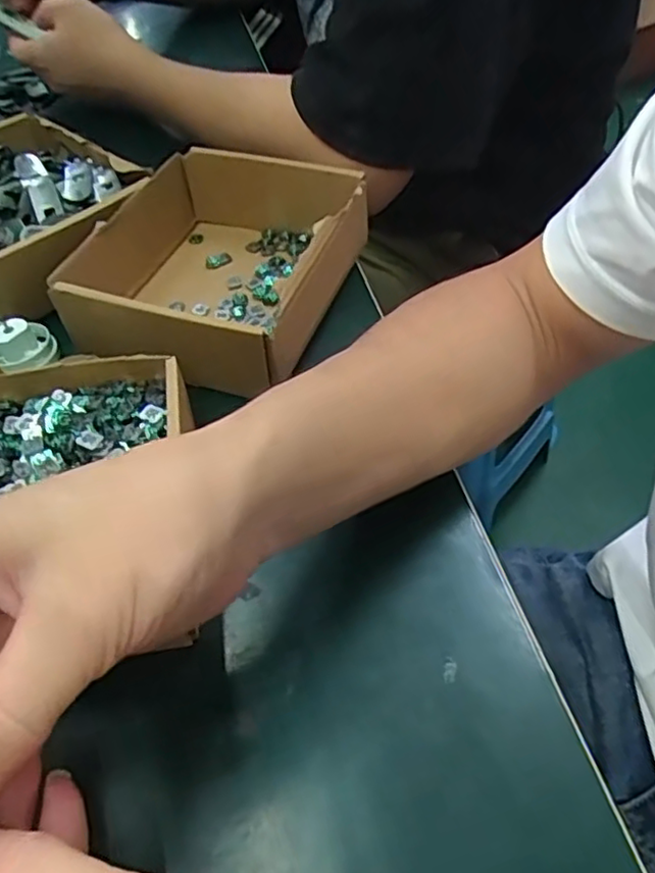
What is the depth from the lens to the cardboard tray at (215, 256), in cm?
42.5
